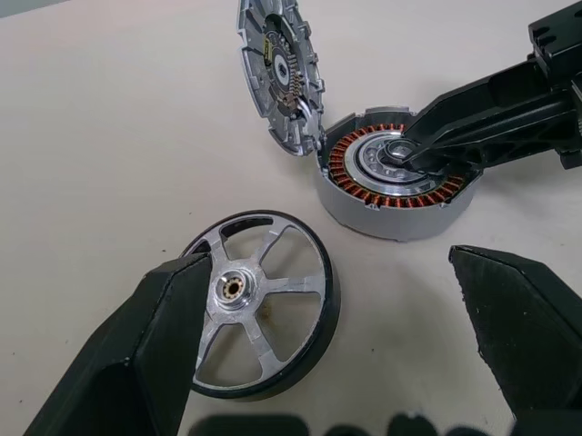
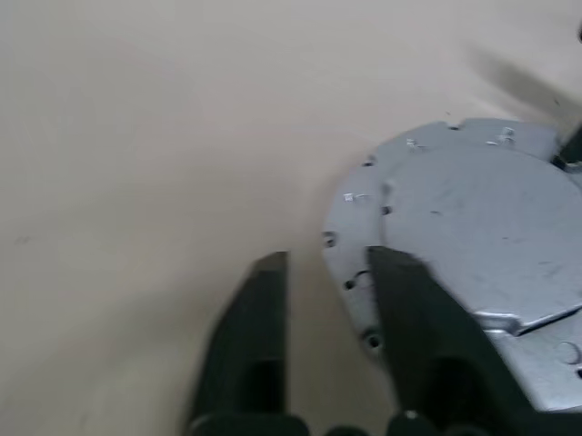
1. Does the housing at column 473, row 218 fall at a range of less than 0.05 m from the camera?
no
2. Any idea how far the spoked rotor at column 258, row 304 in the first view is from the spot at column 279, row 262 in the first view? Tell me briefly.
It's about 0.045 m.
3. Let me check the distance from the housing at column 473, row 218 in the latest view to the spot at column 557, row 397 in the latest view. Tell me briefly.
That's roughly 0.049 m.
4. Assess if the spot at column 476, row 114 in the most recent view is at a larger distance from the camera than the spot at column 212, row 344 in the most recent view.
yes
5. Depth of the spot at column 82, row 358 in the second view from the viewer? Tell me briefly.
0.100 m.
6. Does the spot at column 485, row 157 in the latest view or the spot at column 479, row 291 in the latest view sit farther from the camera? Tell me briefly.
The spot at column 485, row 157 in the latest view lies farther out.
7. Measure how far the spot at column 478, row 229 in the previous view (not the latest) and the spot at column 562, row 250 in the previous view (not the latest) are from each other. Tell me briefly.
~0.040 m
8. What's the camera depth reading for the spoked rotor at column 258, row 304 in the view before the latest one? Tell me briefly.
Its depth is about 0.143 m.
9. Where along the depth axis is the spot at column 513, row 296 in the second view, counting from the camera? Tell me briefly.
About 0.094 m.
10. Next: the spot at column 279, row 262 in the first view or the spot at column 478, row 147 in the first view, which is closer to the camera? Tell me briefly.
The spot at column 478, row 147 in the first view, it seems.
